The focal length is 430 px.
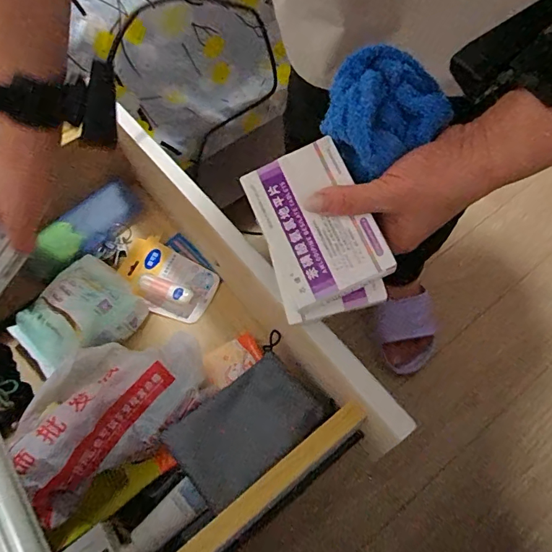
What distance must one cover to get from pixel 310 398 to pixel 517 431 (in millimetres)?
490

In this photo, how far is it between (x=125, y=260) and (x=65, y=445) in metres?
0.225

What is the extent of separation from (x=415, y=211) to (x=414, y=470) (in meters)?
0.521

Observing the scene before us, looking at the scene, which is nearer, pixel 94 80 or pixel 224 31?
pixel 94 80

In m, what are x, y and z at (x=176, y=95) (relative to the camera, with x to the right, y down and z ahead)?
(-0.136, -0.247, 0.595)

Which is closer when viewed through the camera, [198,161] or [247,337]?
[247,337]

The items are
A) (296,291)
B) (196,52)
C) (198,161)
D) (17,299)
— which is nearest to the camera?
(296,291)

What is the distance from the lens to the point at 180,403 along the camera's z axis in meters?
0.367

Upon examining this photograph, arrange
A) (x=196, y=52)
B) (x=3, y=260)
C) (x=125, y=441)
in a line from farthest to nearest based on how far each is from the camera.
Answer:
(x=196, y=52) → (x=3, y=260) → (x=125, y=441)

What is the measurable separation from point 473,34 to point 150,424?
0.450m

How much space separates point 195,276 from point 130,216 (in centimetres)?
12.1

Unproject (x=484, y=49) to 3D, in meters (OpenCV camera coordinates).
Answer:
(0.134, -0.145, 0.278)

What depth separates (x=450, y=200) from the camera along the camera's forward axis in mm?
274

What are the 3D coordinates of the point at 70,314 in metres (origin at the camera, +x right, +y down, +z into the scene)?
(-0.200, 0.037, 0.422)

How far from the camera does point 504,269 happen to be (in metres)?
0.815

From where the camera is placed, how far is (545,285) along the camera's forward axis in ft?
2.608

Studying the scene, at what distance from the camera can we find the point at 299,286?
0.293 metres

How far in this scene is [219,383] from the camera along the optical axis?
41.9 centimetres

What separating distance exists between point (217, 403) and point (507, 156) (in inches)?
11.27

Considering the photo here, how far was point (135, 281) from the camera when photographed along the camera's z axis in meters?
0.491

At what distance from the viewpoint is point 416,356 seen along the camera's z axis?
0.730 meters

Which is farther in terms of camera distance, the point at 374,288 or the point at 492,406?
the point at 492,406

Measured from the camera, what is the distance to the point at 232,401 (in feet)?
1.239
